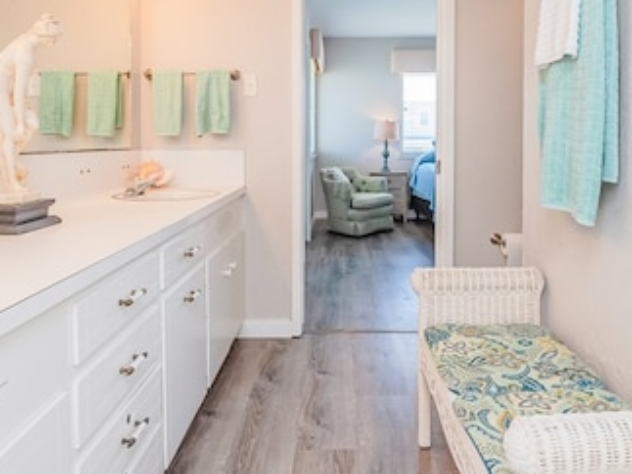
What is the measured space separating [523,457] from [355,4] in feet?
16.0

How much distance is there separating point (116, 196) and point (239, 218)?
1.92 feet

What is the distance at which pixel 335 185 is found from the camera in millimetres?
5474

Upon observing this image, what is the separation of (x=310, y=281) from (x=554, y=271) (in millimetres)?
2463

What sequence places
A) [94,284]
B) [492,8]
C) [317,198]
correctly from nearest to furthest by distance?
[94,284]
[492,8]
[317,198]

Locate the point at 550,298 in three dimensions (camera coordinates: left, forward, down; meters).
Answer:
(-0.75, 1.58, 0.19)

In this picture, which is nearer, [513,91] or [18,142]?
[18,142]

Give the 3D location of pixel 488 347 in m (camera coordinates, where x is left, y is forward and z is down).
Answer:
(-0.48, 1.41, 0.29)

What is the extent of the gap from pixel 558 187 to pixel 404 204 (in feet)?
16.4

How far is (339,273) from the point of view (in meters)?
4.09

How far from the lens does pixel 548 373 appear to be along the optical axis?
1259 mm

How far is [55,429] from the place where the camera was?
3.34 feet

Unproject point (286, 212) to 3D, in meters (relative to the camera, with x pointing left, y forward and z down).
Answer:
(0.14, 2.72, -0.14)

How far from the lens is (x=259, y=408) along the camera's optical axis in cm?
211

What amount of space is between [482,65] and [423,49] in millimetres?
4147

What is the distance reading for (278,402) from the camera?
2.15 m

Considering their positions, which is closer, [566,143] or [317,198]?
[566,143]

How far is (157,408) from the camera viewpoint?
1.54 metres

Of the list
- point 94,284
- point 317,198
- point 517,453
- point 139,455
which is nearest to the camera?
point 517,453

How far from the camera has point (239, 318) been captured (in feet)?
8.71

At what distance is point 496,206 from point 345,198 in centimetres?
295

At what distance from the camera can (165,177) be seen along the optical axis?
255 centimetres

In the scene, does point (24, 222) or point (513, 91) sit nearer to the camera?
point (24, 222)
